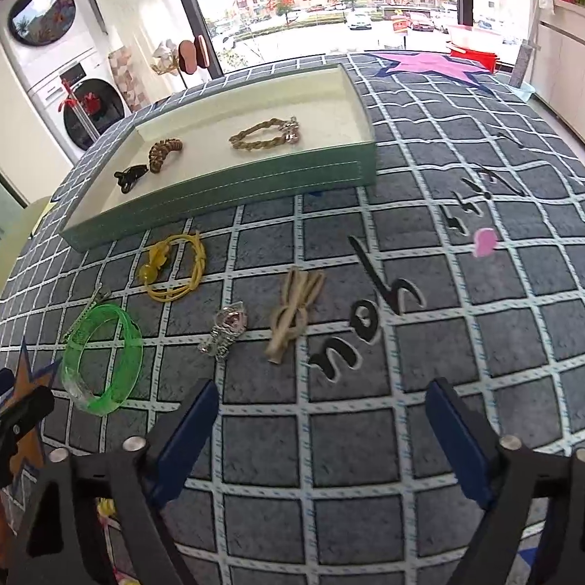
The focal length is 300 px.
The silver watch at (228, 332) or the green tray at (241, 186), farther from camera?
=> The green tray
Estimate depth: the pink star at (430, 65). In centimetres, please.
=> 31.9 centimetres
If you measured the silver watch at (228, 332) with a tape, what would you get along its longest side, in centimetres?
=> 3.3 centimetres
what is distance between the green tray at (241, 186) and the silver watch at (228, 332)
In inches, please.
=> 4.0 inches
